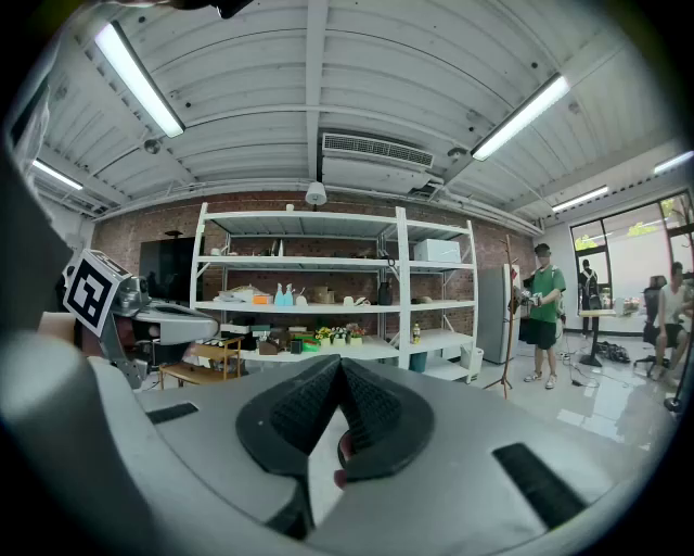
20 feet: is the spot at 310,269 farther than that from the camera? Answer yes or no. No.
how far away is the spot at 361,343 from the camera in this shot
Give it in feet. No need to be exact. 5
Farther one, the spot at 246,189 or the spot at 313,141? spot at 246,189
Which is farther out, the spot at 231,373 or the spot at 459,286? spot at 459,286
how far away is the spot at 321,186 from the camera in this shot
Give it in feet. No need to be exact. 5
